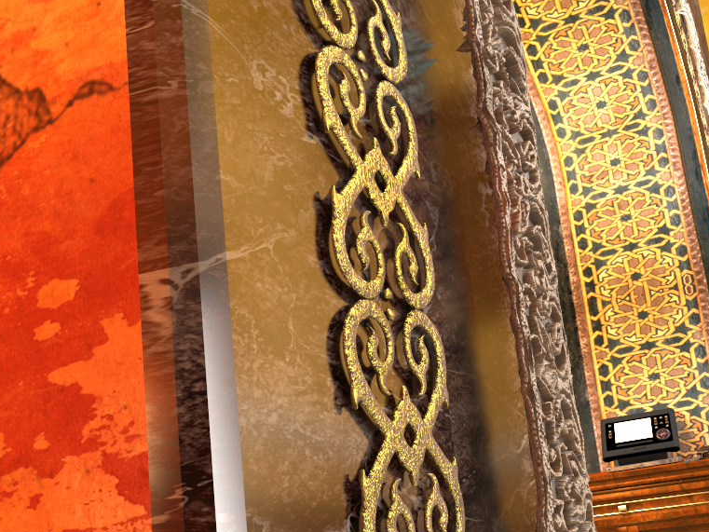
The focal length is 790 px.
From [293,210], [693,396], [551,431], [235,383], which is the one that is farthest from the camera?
[693,396]

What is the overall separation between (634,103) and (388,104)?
164 inches

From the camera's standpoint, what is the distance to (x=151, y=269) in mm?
798

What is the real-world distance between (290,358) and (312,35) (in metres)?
0.44

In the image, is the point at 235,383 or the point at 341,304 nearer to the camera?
the point at 235,383

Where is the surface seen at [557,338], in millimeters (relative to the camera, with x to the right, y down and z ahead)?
(337, 121, 1282)

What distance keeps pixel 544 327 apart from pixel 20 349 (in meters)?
0.77

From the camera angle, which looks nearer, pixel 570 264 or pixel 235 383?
pixel 235 383

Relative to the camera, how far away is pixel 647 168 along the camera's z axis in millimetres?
4879

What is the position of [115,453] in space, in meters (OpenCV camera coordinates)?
(-0.21, 0.17, 0.78)

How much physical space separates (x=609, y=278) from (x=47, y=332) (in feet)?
14.7

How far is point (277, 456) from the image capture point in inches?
32.0

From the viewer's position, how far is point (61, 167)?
89cm

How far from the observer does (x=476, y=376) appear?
1.23 m

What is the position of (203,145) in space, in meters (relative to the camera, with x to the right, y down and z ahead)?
(-0.15, -0.12, 0.84)

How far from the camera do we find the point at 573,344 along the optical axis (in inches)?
196

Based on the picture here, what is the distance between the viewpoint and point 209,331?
30.9 inches

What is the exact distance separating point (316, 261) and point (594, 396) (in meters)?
4.27

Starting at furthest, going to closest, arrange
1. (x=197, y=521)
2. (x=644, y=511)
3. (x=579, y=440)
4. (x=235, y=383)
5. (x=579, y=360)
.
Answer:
(x=579, y=360), (x=644, y=511), (x=579, y=440), (x=235, y=383), (x=197, y=521)

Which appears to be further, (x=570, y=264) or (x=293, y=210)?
(x=570, y=264)

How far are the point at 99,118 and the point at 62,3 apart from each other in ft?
0.51

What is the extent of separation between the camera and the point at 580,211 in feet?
16.7

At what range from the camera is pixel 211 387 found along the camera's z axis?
0.77m
